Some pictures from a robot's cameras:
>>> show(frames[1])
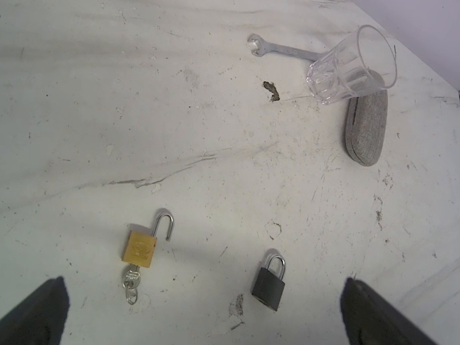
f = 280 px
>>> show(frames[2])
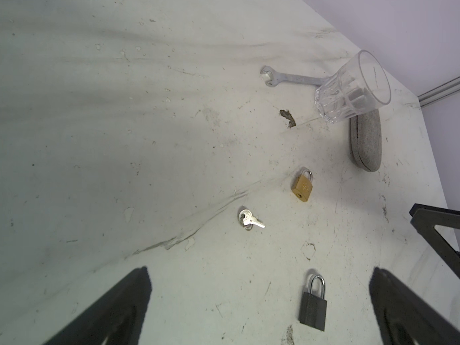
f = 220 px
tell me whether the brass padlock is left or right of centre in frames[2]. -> right
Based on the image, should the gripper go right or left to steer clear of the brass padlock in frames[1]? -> right
